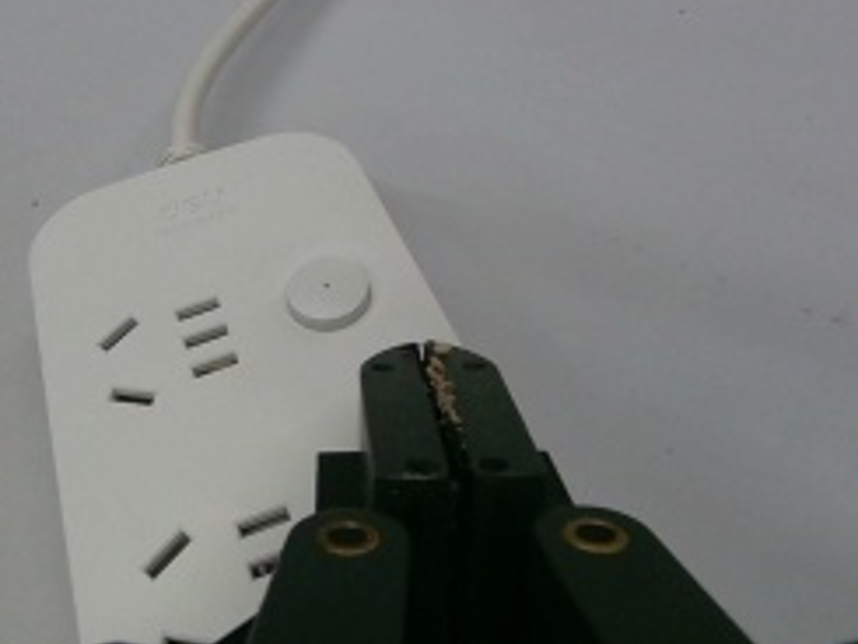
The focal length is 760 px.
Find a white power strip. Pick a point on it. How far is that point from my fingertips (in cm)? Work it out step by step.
Where the fingertips would meet: pixel (412, 376), depth ≈ 11.2 cm
White power strip: pixel (215, 421), depth ≈ 12.1 cm
Ahead = object depth - fingertip depth = 12.1 - 11.2 = 0.9 cm
Right of the fingertips ≈ -3.1 cm
Down from the fingertips ≈ 0.8 cm
Distance = √(ahead² + right² + down²) = √(0.9² + (-3.1)² + 0.8²) = 3.3 cm
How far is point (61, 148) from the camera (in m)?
0.208
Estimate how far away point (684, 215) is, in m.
0.176
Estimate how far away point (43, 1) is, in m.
0.253
